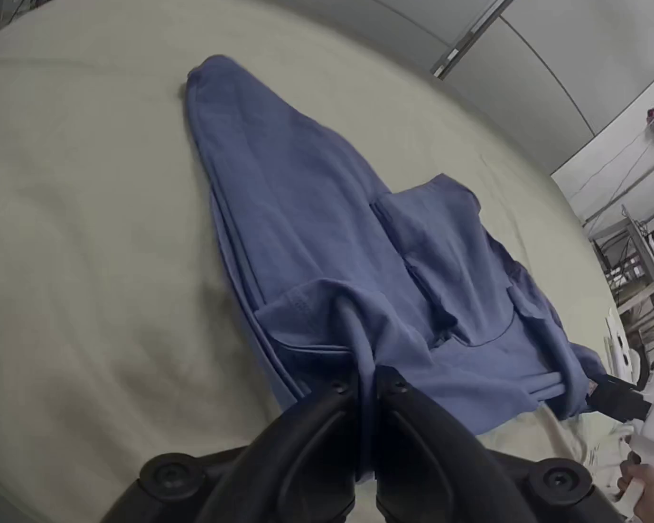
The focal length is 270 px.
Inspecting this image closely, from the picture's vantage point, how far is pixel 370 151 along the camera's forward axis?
0.884 feet

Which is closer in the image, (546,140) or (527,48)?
(527,48)

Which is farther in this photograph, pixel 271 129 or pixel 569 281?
pixel 569 281

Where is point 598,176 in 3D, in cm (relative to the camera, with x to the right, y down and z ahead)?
(222.2, -71.1, 136.9)

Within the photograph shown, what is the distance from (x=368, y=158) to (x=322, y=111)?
7.8 cm

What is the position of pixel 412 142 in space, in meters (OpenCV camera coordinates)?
(0.113, -0.163, 0.330)

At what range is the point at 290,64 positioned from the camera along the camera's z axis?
30.0cm

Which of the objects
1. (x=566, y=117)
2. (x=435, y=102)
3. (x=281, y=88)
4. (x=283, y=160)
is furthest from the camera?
(x=566, y=117)

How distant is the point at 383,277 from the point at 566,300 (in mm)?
440

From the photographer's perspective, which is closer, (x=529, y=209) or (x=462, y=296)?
(x=462, y=296)

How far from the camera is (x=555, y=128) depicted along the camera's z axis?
113.8cm

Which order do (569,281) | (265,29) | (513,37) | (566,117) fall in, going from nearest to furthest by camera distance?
1. (265,29)
2. (569,281)
3. (513,37)
4. (566,117)

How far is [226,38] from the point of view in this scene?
0.275 m

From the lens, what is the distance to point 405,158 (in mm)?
297

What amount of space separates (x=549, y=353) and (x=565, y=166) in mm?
2672

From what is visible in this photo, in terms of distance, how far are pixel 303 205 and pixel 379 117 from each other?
228 mm

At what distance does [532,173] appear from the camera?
698 millimetres

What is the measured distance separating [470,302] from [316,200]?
0.149 m

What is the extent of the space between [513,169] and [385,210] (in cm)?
58.8

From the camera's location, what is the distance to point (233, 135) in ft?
0.609

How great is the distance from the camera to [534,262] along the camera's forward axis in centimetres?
34.8

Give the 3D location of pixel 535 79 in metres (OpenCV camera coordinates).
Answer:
(1.101, -1.012, 0.936)

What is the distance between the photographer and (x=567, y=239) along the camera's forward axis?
554 millimetres
